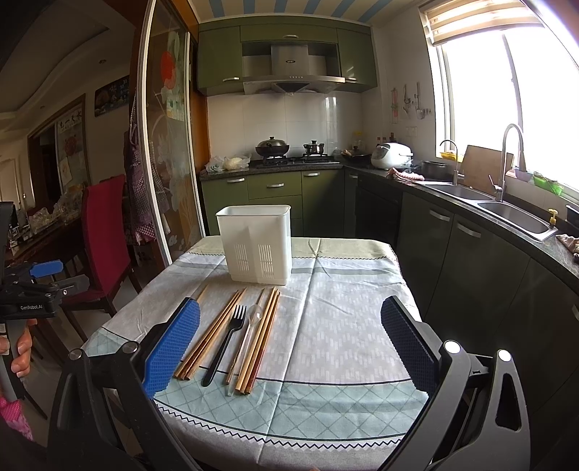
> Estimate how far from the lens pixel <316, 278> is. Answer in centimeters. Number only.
47.8
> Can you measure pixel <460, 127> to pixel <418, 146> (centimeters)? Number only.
45.2
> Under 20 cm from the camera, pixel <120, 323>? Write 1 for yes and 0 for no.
0
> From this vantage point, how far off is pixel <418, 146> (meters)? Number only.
1.525
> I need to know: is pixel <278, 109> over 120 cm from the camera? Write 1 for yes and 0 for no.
1
